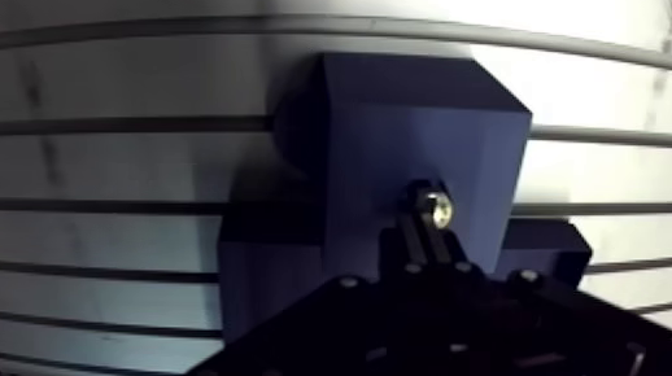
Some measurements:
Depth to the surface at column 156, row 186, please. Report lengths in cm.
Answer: Around 25.5 centimeters.
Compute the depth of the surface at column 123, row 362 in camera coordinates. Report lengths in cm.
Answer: Estimated at 32.7 centimeters.
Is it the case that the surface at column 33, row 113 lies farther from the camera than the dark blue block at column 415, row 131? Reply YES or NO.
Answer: YES.
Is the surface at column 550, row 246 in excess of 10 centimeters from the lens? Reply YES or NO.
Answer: YES.
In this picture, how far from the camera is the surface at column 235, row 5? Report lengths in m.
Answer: Roughly 0.211 meters.
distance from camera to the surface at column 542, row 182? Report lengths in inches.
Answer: The depth is 10.6 inches.
